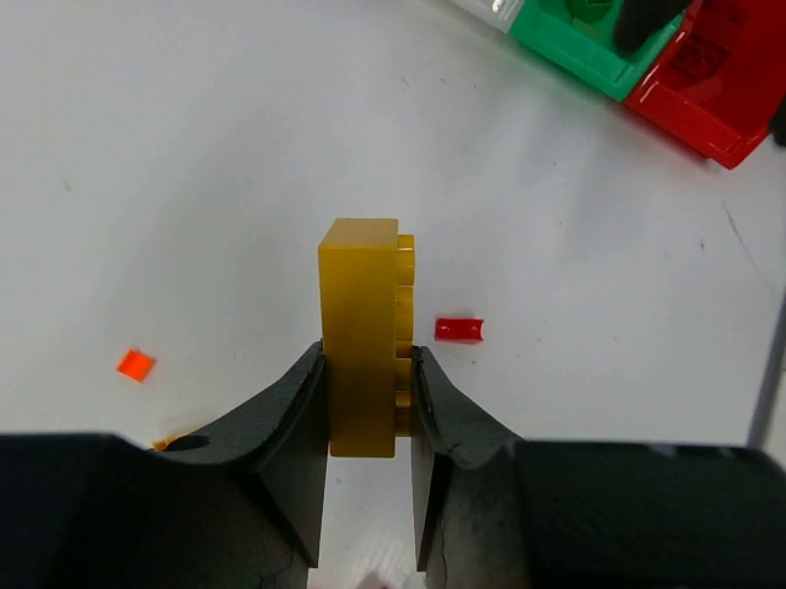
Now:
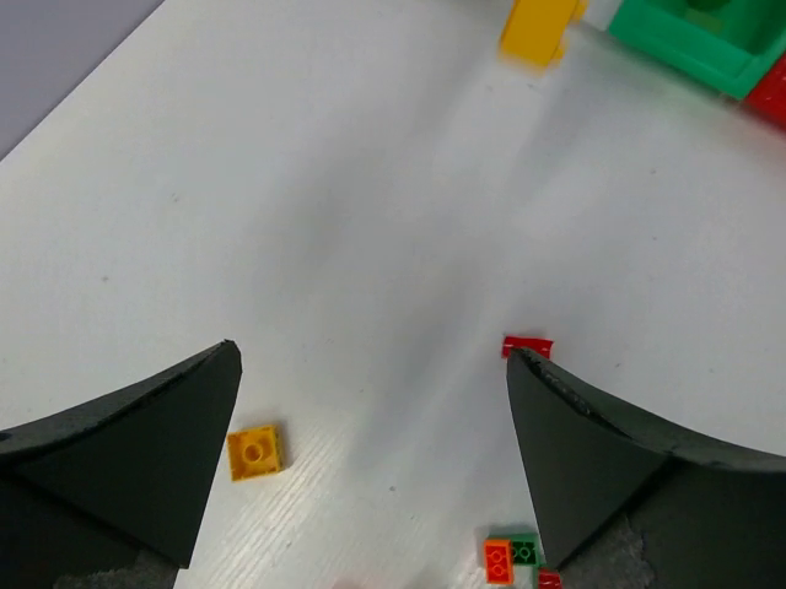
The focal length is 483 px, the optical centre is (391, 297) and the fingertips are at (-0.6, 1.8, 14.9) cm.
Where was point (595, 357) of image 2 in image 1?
[519, 333]
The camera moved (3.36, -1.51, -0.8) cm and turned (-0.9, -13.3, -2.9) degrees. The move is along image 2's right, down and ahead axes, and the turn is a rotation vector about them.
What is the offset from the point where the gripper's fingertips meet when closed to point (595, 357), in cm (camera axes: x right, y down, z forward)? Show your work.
Same point in image 1: (519, 333)
Lens distortion: small
Without the rotation = (519, 333) rotated by (0.9, 13.3, 2.9) degrees = (647, 338)
Shift in x = 647 - 595 = 52 px
Pixels from centre = 647 - 391 = 256 px
Depth = (focal length * move right - pixels from centre * move ahead) / shift = (483 * 3.36 - 256 * (-0.8)) / 52 = (1622.88 - (-204.8)) / 52 = 1827.68 / 52 = 35.1 cm
Right of the camera = (x - centre x) * depth / focal length = (595 - 391) * 35.1 / 483 = 14.8 cm
Down from the camera = (y - centre y) * depth / focal length = (357 - 297) * 35.1 / 483 = 4.4 cm
From the fingertips = (right, down, depth) - fingertips = (14.8, 4.4, 35.1) - (-0.6, 1.8, 14.9) = (15.4, 2.6, 20.2) cm
Between the fingers? no
